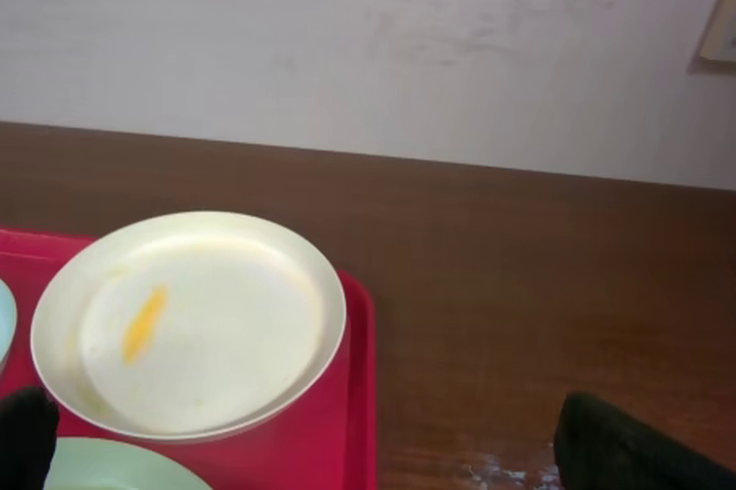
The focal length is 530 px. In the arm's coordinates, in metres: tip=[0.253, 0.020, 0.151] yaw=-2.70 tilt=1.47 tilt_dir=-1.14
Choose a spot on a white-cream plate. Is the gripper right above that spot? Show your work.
White-cream plate: pixel (196, 322)
Going straight down, the gripper lands: below the picture
Gap right in the picture: about -0.061 m
Gap up in the picture: about 0.192 m
Picture right, in the arm's axes = (cos(yaw), sin(yaw)) = (cos(-2.70), sin(-2.70)) = (-0.904, -0.427)
Picture up, in the arm's axes = (-sin(yaw), cos(yaw)) = (0.427, -0.904)
Move = gap right * picture right + gap up * picture up = -0.061 * (-0.904, -0.427) + 0.192 * (0.427, -0.904) = (0.137, -0.148) m
New position = tip + move = (0.253, 0.020) + (0.137, -0.148) = (0.390, -0.128) m
Length of the move = sqrt(0.137^2 + (-0.148)^2) = 0.202 m
Lined up (within 0.02 m)? 0.202 >= 0.02, so no
